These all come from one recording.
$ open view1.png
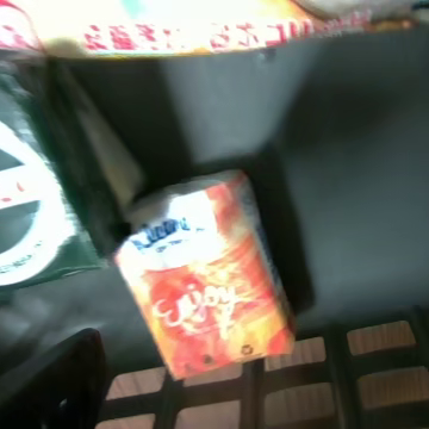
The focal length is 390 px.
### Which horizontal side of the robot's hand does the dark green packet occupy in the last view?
left

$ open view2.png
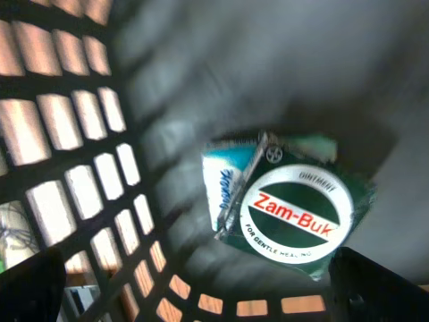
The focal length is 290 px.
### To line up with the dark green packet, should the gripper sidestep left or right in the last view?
right

